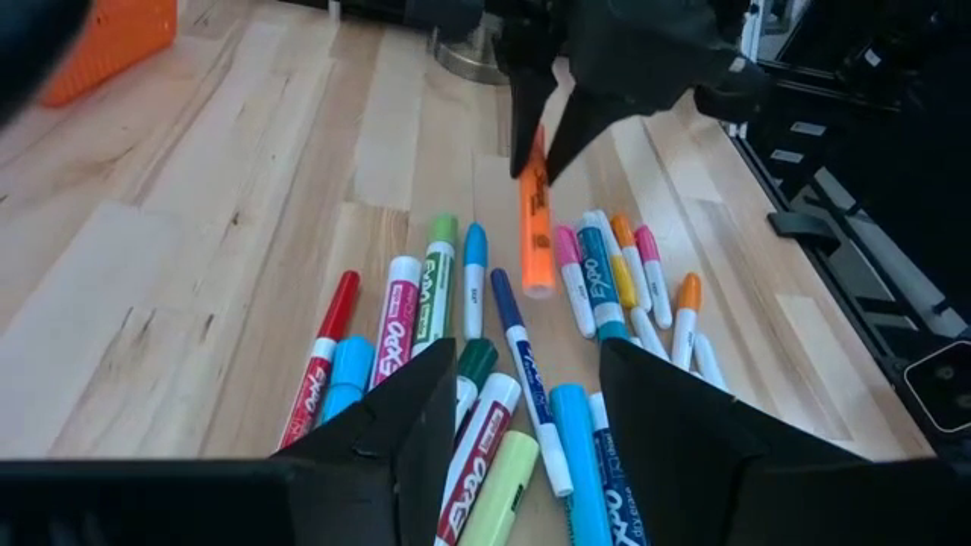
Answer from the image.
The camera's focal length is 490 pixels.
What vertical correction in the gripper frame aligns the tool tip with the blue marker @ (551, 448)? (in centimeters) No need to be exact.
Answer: 9 cm down
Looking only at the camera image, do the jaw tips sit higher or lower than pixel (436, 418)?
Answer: higher
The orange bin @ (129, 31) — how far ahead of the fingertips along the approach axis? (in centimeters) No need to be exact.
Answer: roughly 30 cm
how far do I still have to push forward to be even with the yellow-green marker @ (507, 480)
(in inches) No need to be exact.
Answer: roughly 3 in
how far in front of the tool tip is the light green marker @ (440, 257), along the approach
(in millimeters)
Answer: roughly 174 mm
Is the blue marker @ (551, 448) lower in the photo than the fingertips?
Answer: yes
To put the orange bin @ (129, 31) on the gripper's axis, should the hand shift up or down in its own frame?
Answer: up
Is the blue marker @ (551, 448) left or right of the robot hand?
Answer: right
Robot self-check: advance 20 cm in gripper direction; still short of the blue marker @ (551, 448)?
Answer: no
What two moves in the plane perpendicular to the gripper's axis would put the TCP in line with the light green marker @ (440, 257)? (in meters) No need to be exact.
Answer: 0.04 m left, 0.03 m down
